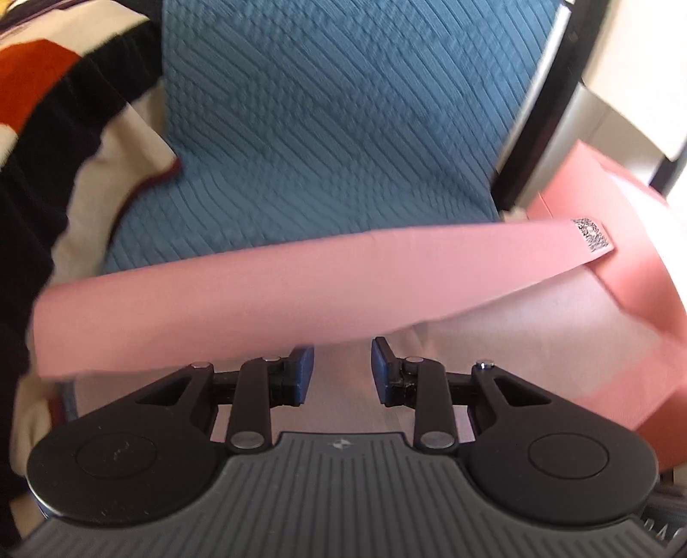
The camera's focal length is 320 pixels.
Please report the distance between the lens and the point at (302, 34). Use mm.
206 mm
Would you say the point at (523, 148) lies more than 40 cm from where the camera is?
no
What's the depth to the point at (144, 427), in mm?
58 mm
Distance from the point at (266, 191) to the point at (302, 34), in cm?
14.3 cm
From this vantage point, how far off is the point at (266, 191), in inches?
11.3 in
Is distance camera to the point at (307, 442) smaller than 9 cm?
yes
